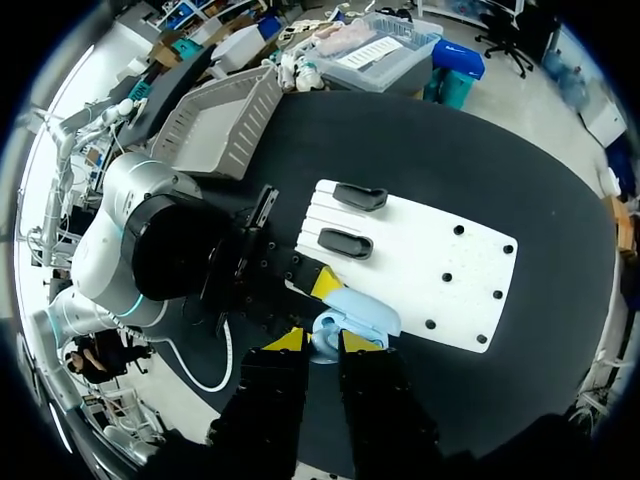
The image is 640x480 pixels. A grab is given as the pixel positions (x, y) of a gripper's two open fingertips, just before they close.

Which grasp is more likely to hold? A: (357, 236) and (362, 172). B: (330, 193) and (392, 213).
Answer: B

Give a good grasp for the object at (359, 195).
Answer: [[355, 218], [366, 183]]

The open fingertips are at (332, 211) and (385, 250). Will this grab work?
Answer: No

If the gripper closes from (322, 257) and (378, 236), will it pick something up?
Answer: No

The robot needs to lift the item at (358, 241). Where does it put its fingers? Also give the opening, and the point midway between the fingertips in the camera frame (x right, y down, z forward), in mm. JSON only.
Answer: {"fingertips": [[315, 240], [381, 252]], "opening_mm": 85, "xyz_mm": [28, -6, 259]}

